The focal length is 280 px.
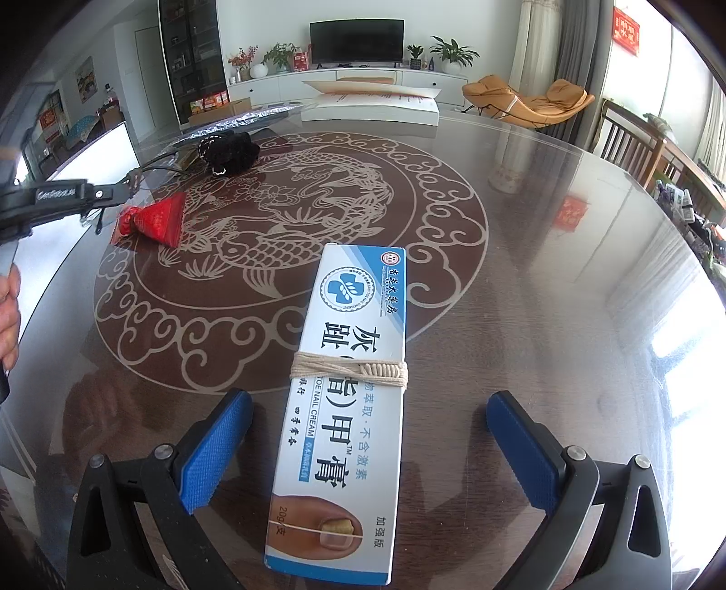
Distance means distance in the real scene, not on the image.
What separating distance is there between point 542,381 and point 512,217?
0.141m

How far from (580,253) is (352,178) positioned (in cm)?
20.7

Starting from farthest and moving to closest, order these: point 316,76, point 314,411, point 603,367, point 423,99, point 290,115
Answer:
point 316,76
point 423,99
point 290,115
point 603,367
point 314,411

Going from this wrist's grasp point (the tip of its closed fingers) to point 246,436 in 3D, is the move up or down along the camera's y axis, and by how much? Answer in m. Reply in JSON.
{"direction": "down", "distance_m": 0.018}

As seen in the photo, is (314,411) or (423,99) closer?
(314,411)

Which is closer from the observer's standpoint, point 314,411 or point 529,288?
point 314,411

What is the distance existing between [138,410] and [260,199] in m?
0.183

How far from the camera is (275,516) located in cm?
6.8

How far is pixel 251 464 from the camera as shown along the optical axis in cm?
9.8

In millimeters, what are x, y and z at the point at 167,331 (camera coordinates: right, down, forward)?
(-118, 12, 135)

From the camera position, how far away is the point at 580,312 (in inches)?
5.65

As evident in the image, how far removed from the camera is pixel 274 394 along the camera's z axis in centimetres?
11.7

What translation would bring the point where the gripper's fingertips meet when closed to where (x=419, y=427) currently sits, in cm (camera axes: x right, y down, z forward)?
(2.1, 1.2, -2.0)

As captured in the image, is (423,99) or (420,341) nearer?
(420,341)

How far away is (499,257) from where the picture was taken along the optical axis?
169 mm

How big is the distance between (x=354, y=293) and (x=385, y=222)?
0.291 ft

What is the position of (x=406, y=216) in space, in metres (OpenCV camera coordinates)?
(0.028, -0.068, 0.192)

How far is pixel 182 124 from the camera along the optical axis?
2.232m

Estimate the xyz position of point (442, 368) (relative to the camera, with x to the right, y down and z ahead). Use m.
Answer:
(0.035, 0.027, 0.125)

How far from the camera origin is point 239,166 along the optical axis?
0.776 ft

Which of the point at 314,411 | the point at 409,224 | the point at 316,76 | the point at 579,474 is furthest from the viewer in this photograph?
the point at 316,76

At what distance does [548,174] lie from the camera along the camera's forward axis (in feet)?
0.870

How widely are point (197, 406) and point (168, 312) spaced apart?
0.230 ft

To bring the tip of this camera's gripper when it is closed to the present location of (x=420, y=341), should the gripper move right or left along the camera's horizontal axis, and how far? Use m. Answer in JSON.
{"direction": "right", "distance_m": 0.025}

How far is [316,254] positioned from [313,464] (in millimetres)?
123

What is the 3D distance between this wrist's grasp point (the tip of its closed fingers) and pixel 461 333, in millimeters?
53

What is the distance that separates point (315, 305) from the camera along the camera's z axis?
11.5cm
